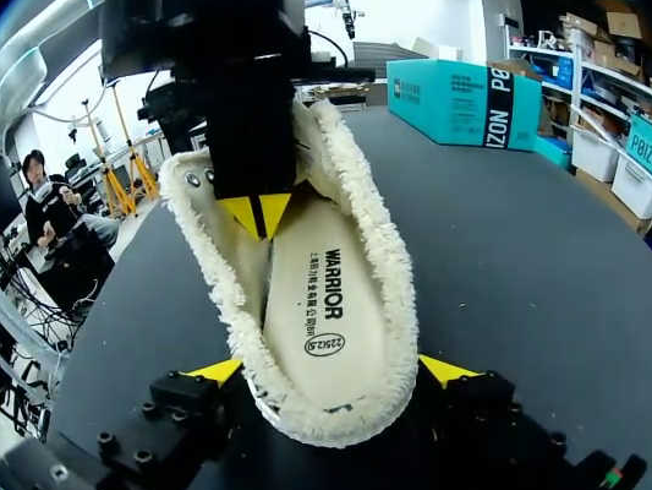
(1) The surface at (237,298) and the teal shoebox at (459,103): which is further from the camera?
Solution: teal shoebox at (459,103)
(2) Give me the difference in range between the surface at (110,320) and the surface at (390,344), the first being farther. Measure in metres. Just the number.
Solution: 0.076
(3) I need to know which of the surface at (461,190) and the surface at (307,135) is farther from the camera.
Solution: surface at (461,190)
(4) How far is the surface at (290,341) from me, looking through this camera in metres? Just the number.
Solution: 0.104
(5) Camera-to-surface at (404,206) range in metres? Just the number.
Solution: 0.228
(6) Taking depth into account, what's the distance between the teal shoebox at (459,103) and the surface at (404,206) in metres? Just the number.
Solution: 0.252
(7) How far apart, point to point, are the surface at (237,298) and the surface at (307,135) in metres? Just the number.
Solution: 0.089
